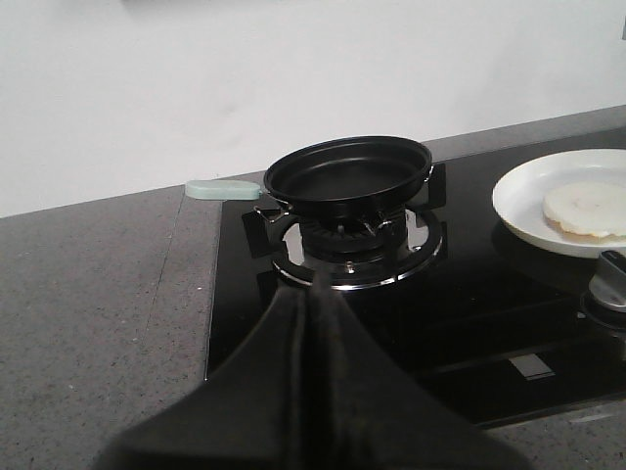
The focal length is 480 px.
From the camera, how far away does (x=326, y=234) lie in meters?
0.462

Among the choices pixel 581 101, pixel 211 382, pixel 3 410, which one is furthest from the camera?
pixel 581 101

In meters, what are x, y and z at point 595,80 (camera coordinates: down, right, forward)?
(-0.211, 0.448, 0.769)

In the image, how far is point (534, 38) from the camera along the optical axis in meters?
0.724

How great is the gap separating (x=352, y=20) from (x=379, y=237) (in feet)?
1.203

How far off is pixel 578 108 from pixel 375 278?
56.6 centimetres

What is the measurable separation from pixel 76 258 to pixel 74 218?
12.9 cm

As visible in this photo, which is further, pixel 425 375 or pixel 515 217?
pixel 515 217

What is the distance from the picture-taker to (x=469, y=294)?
40.7cm

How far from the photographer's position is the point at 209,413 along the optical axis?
64 mm

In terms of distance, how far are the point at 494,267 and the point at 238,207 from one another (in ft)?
1.124

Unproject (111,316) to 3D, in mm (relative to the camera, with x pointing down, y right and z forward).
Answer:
(98, -192, 459)

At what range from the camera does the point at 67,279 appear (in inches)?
21.03

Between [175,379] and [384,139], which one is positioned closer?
[175,379]

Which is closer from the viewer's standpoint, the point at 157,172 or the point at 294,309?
the point at 294,309

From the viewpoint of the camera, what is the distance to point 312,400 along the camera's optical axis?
0.296 ft

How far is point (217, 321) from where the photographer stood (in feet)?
1.393

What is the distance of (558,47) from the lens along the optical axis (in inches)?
28.96

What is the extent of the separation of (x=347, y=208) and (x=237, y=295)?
0.458ft

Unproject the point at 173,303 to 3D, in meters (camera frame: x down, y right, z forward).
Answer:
(0.087, -0.136, 0.465)

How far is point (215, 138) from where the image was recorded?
2.359 ft

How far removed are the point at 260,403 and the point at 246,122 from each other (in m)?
0.674

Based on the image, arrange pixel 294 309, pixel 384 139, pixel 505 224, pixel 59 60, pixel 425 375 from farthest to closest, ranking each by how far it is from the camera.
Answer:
1. pixel 59 60
2. pixel 384 139
3. pixel 505 224
4. pixel 425 375
5. pixel 294 309
